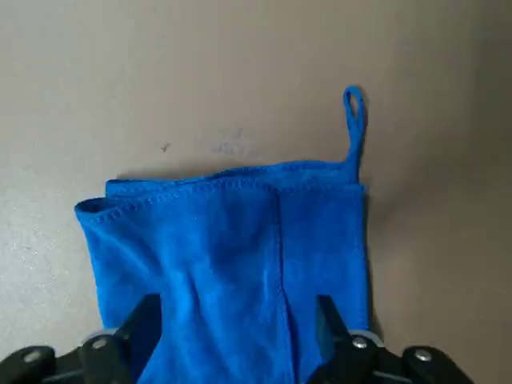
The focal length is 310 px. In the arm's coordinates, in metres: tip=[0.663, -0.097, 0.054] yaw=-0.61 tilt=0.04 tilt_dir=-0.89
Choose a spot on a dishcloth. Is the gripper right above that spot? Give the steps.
Dishcloth: pixel (232, 271)
Spot straight below the gripper: (241, 275)
Error right in the image ~ -0.006 m
Error up in the image ~ 0.003 m
Image right, in the arm's axes = (cos(yaw), sin(yaw)) = (cos(-0.61), sin(-0.61)) = (0.820, -0.573)
Image up, in the arm's axes = (-sin(yaw), cos(yaw)) = (0.573, 0.820)
Move = error right * image right + error up * image up = -0.006 * (0.820, -0.573) + 0.003 * (0.573, 0.820) = (-0.003, 0.006) m
Goal = tip + move = (0.663, -0.097) + (-0.003, 0.006) = (0.660, -0.091) m
Length of the move = sqrt((-0.003)**2 + 0.006**2) = 0.007 m
Lined up (within 0.02 m)? 0.007 < 0.02, so yes
